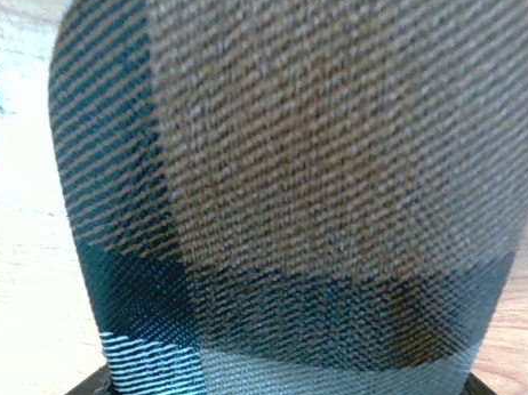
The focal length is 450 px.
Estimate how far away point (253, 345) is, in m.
0.061
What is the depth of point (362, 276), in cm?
5.3
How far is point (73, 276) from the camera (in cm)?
10.2
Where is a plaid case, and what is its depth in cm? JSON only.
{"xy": [302, 137], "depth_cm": 4.5}
